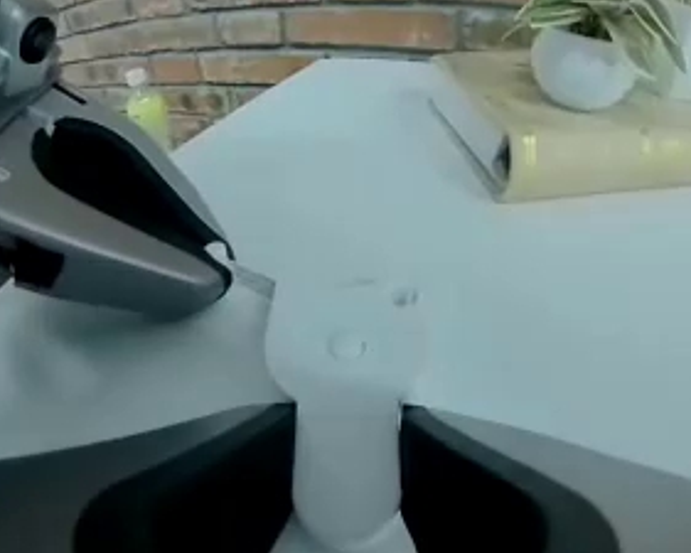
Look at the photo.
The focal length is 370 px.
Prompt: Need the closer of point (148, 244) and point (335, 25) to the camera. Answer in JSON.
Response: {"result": "point (148, 244)"}

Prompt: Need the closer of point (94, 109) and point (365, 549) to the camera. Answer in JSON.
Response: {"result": "point (365, 549)"}

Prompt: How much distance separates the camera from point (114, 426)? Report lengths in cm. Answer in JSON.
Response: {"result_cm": 12.3}

